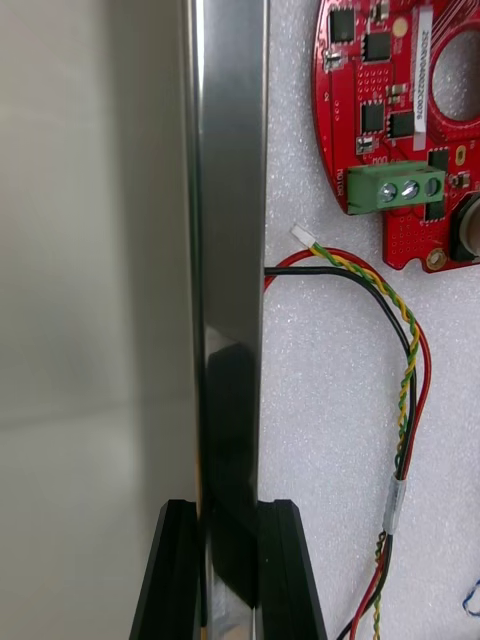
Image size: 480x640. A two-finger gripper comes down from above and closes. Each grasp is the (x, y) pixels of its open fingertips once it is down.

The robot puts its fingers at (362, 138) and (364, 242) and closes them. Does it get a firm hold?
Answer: Yes

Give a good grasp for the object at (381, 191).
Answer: [[368, 258], [374, 116]]

